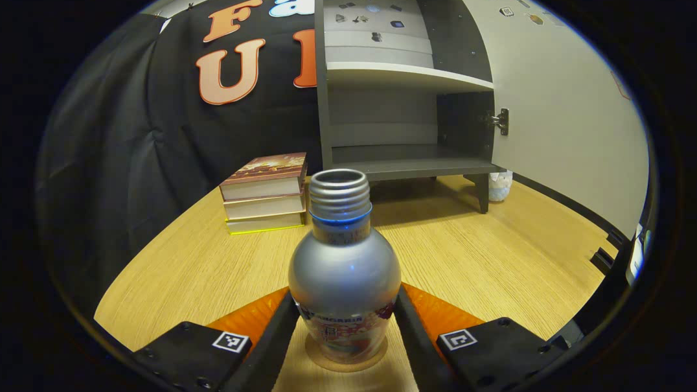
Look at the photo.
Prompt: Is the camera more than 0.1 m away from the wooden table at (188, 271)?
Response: Yes.

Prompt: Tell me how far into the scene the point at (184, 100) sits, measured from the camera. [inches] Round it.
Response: 25 in.

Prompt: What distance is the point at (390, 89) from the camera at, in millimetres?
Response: 516 mm.

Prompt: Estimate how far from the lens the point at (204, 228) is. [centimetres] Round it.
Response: 45 cm.

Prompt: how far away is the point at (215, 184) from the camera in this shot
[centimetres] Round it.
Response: 84 cm.

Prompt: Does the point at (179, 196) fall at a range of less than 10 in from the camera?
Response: No.

